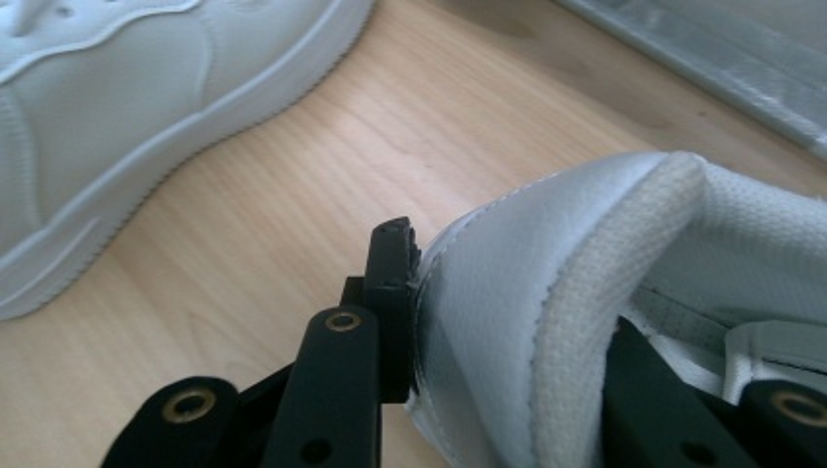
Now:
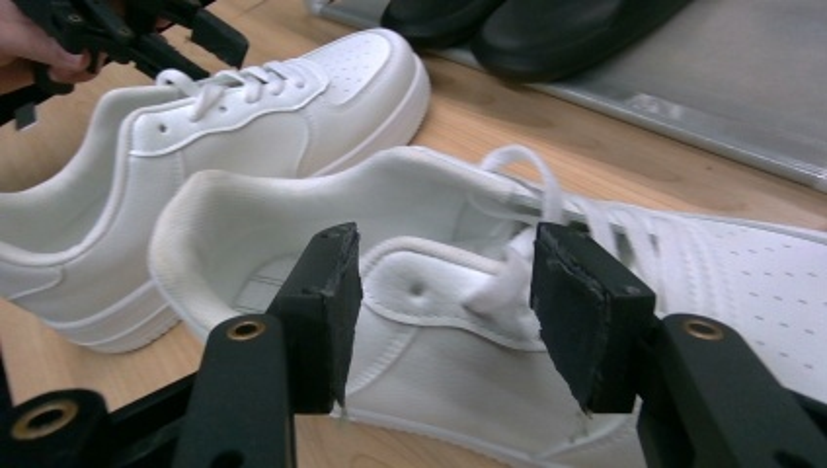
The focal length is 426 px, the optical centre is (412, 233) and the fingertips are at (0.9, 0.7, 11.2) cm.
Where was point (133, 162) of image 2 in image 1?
out of view
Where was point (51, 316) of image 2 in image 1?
out of view
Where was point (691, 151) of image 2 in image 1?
[686, 88]
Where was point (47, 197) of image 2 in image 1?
out of view
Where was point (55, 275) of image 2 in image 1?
out of view
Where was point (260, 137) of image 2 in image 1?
[136, 55]
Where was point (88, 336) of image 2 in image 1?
out of view
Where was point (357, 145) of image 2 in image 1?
[282, 56]
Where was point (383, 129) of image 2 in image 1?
[317, 31]
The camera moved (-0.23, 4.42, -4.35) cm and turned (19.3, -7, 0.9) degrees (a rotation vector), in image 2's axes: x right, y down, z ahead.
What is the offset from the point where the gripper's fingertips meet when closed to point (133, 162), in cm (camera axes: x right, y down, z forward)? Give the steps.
In image 1: out of view, so can't triangulate
Depth by eye ≈ 19.4 cm
Right of the camera = (x - centre x) · depth / focal length = (133 - 412) · 19.4 / 426 = -12.7 cm
Down from the camera = (y - centre y) · depth / focal length = (162 - 233) · 19.4 / 426 = -3.2 cm
Offset = (right, down, depth) - fingertips = (-12.7, -3.2, 19.4) - (0.9, 0.7, 11.2) = (-13.6, -3.9, 8.2) cm
Between the fingers? no
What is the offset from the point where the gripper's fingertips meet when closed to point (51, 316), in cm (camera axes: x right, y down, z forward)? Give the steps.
In image 1: out of view, so can't triangulate
Depth by eye ≈ 21.2 cm
Right of the camera ≈ -18.2 cm
Down from the camera ≈ 4.2 cm
Offset = (right, down, depth) - fingertips = (-18.2, 4.2, 21.2) - (0.9, 0.7, 11.2) = (-19.1, 3.5, 10.0) cm
Between the fingers? no
